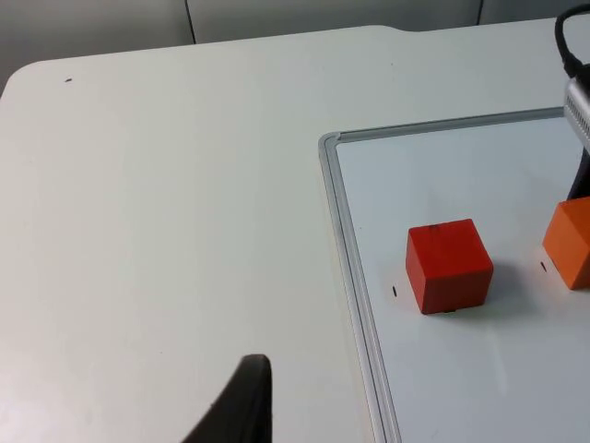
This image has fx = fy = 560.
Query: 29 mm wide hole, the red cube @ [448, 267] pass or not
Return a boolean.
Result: false
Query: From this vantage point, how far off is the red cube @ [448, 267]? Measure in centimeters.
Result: I'd estimate 41 cm.
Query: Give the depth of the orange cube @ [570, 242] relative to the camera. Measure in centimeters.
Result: That's 44 cm.
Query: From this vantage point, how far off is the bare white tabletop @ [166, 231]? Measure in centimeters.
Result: Around 53 cm.
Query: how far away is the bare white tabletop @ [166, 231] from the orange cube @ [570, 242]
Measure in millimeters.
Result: The distance is about 344 mm.
